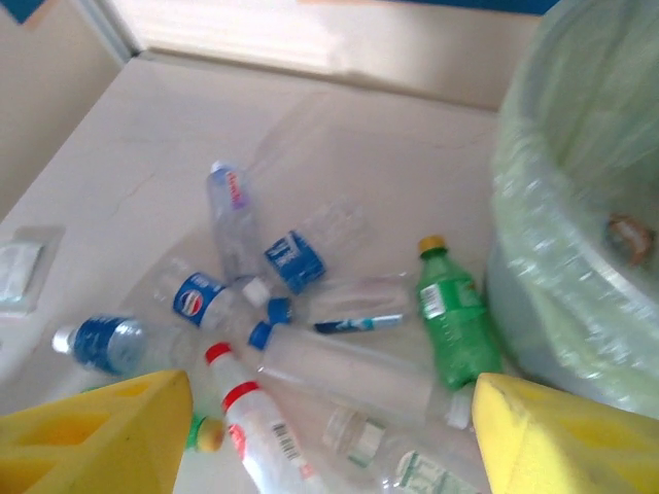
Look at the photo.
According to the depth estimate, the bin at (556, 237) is 0.18 m from the camera.
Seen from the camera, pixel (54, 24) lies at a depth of 0.66 m.
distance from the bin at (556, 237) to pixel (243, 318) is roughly 0.34 m
